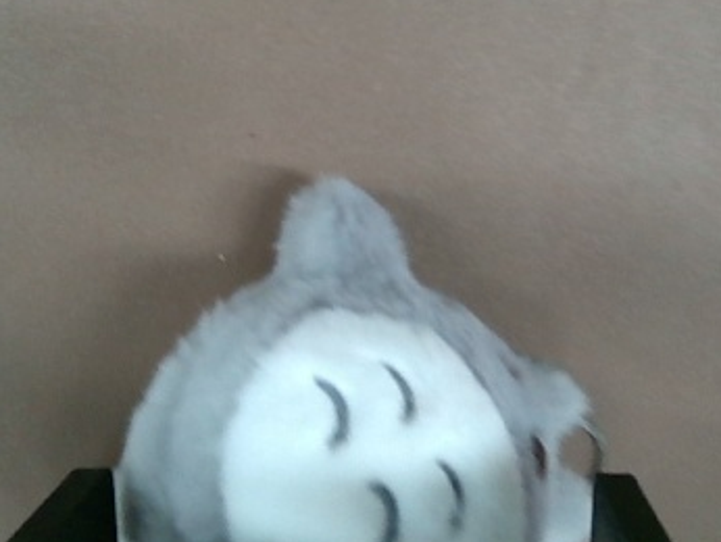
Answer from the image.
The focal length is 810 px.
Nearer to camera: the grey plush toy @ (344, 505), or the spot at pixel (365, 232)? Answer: the grey plush toy @ (344, 505)
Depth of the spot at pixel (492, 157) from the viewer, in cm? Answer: 18.6 cm
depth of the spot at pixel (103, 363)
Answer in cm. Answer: 18.8 cm
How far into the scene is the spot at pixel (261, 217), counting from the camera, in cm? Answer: 18.4 cm
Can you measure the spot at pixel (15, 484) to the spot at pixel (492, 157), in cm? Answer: 13.3 cm
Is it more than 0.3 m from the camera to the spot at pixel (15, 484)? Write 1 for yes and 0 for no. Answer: 0
